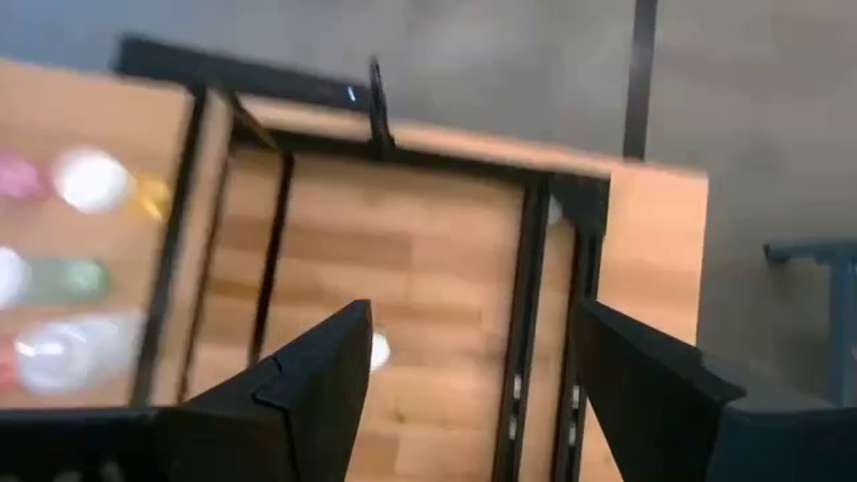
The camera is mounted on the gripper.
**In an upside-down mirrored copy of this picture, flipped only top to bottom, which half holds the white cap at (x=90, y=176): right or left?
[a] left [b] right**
a

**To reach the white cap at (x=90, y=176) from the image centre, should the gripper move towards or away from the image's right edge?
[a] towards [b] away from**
b

